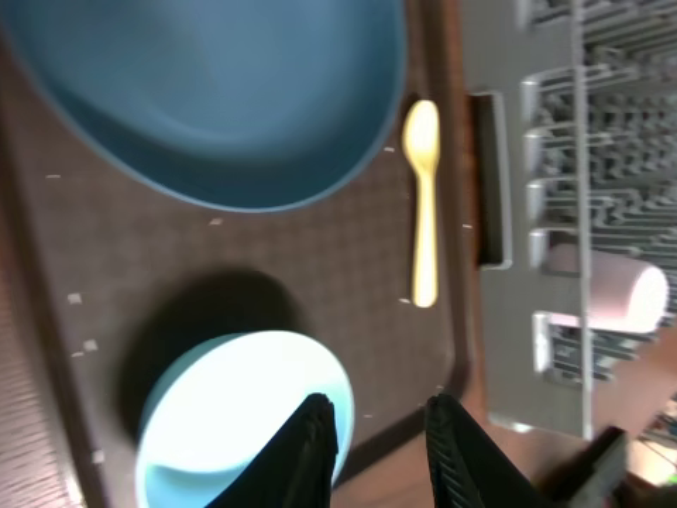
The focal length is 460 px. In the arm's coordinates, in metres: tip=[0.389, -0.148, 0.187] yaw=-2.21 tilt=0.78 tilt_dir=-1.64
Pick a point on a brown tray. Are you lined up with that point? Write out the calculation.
Brown tray: at (148, 274)
Where the gripper would land, going straight down: (141, 298)
Gap right in the image ≈ 0.004 m
Gap up in the image ≈ 0.012 m
Image right, in the arm's axes = (cos(yaw), sin(yaw)) = (cos(-2.21), sin(-2.21)) = (-0.597, -0.803)
Image up, in the arm's axes = (-sin(yaw), cos(yaw)) = (0.803, -0.597)
Move = gap right * image right + gap up * image up = 0.004 * (-0.597, -0.803) + 0.012 * (0.803, -0.597) = (0.007, -0.010) m
New position = tip + move = (0.389, -0.148) + (0.007, -0.010) = (0.396, -0.158) m
Distance to move = sqrt(0.007^2 + (-0.010)^2) = 0.012 m
Lined up (within 0.02 m)? 0.012 < 0.02, so yes
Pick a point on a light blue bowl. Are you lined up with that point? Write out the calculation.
Light blue bowl: at (236, 385)
Where the gripper would land, going straight down: (141, 298)
Gap right in the image ≈ 0.050 m
Gap up in the image ≈ -0.057 m
Image right, in the arm's axes = (cos(yaw), sin(yaw)) = (cos(-2.21), sin(-2.21)) = (-0.597, -0.803)
Image up, in the arm's axes = (-sin(yaw), cos(yaw)) = (0.803, -0.597)
Move = gap right * image right + gap up * image up = 0.050 * (-0.597, -0.803) + (-0.057) * (0.803, -0.597) = (-0.076, -0.006) m
New position = tip + move = (0.389, -0.148) + (-0.076, -0.006) = (0.313, -0.154) m
Distance to move = sqrt((-0.076)^2 + (-0.006)^2) = 0.076 m
Lined up (within 0.02 m)? 0.076 >= 0.02, so no
